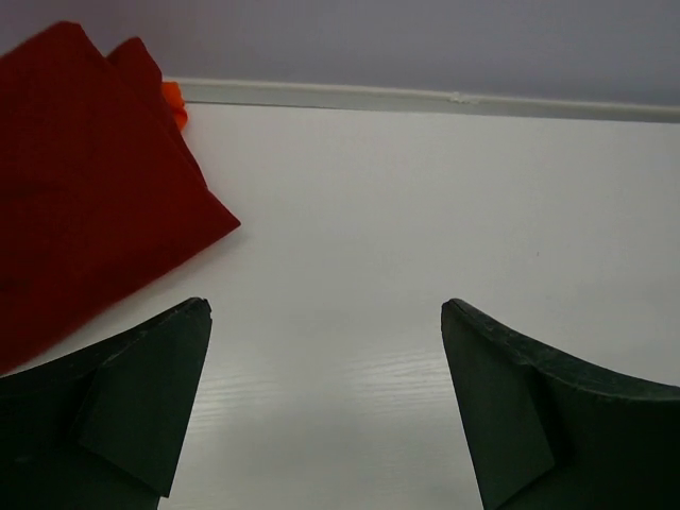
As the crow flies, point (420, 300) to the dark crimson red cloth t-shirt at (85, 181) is 31.7cm.
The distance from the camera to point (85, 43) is 32.0cm.
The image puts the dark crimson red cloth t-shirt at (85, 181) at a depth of 33.0cm.
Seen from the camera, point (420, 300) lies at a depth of 42.3cm.
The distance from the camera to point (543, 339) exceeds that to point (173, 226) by 7.9cm.
